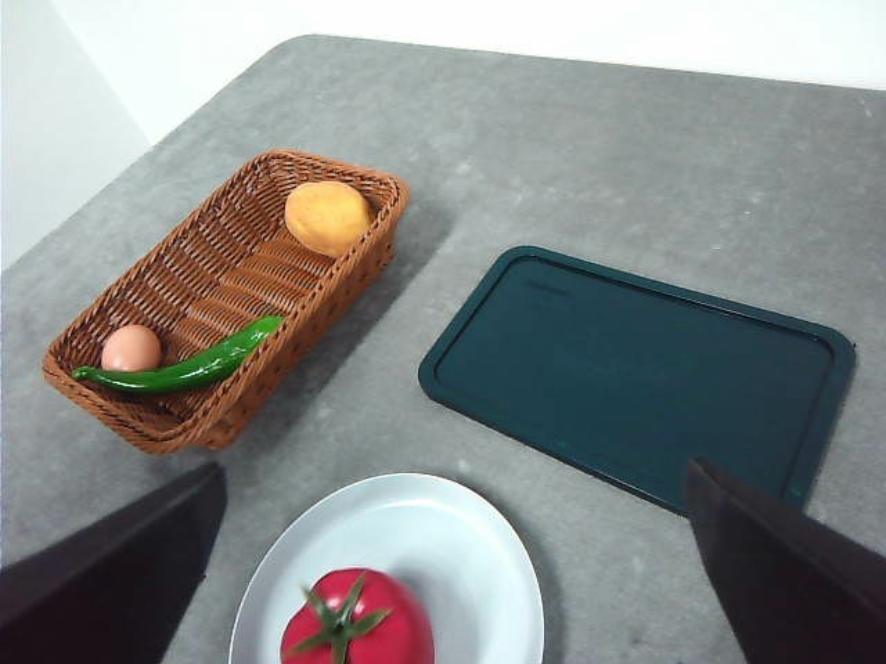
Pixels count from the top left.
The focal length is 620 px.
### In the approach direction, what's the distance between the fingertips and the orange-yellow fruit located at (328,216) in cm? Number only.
41.4

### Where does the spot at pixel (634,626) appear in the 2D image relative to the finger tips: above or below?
Below.

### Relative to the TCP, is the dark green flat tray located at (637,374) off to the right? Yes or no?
Yes.

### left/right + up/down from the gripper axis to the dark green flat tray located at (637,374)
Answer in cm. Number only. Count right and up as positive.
12.7, -11.3

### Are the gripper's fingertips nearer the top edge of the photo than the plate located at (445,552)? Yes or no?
Yes.

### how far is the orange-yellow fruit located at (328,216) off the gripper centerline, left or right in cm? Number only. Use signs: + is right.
-10.4

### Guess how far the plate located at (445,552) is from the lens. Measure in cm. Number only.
38.6

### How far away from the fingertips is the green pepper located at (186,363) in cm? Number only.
42.4

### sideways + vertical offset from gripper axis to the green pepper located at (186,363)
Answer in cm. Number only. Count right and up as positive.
-21.0, -13.0

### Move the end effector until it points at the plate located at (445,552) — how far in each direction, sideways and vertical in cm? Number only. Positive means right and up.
-0.6, -19.6

